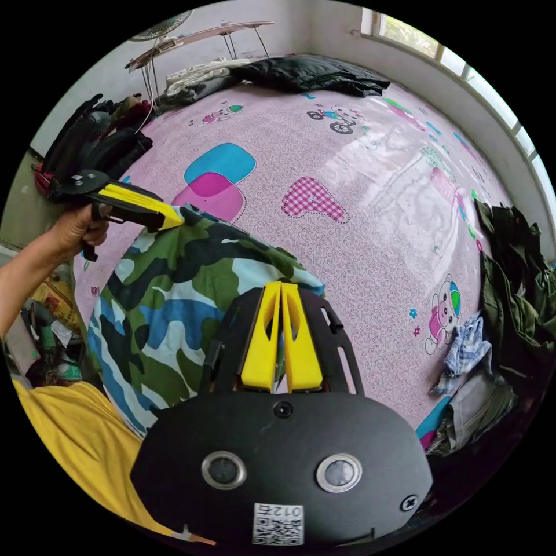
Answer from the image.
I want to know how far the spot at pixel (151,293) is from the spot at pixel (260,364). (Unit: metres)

I get 0.185 m.

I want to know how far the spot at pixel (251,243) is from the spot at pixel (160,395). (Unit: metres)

I get 0.222 m.

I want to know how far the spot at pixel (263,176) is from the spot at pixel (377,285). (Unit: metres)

I get 0.239 m.

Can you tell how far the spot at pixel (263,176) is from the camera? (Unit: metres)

Its depth is about 0.233 m.

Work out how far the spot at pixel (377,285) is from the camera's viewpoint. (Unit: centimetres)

Its depth is about 19.5 cm.

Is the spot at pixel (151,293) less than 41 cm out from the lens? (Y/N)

Y

